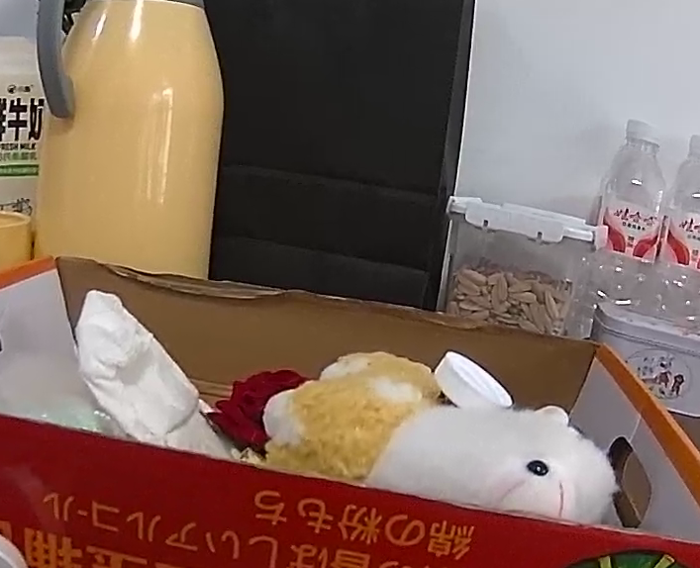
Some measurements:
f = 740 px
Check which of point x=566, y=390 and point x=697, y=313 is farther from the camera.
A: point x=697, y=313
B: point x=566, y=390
A
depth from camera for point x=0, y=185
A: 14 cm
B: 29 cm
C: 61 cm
C
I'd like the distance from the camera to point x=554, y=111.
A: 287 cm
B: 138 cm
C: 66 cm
C
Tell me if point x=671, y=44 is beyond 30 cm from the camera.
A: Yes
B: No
A
